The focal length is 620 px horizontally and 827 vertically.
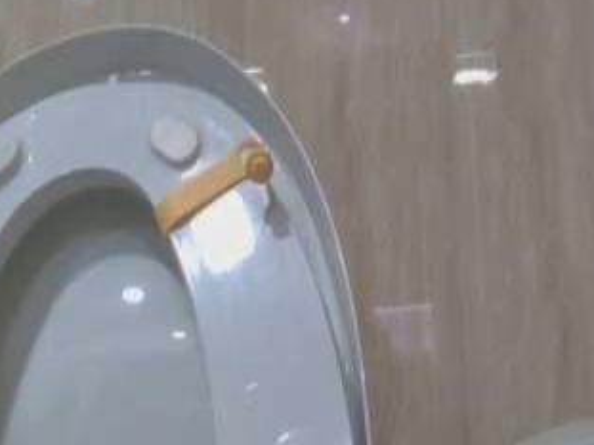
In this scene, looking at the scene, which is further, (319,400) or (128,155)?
(128,155)

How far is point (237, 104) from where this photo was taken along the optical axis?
18.16 inches

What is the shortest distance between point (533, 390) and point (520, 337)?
40 mm

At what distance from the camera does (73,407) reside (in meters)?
0.430

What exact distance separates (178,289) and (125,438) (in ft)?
0.277

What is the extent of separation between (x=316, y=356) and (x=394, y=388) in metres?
0.240

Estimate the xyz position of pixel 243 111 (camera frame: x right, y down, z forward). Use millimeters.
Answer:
(-36, -58, 458)

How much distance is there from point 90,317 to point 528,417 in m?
0.381

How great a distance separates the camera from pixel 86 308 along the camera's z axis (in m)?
0.450

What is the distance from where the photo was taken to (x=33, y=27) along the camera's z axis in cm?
71.3

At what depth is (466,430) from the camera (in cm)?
55.0

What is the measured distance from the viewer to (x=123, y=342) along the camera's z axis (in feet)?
1.442

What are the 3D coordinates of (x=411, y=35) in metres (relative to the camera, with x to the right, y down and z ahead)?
(0.121, -0.144, 0.650)

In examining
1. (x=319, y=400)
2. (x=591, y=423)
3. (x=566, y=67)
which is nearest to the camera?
(x=319, y=400)

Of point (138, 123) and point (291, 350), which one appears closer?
point (291, 350)

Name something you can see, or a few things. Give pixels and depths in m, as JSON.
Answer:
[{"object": "lid", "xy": [44, 123], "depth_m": 0.478}]

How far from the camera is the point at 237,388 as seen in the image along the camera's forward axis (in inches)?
13.88

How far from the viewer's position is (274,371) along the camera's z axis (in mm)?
353
